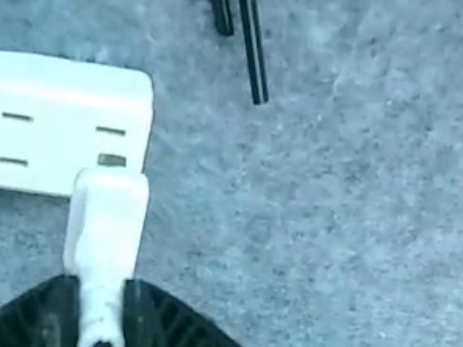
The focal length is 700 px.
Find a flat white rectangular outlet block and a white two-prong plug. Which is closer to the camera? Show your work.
Flat white rectangular outlet block: at (32, 119), depth ≈ 16.6 cm
White two-prong plug: at (105, 228), depth ≈ 13.9 cm
Comparison: 13.9 < 16.6
Closer: white two-prong plug
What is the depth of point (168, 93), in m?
0.182
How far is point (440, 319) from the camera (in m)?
0.219
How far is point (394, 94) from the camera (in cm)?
18.4
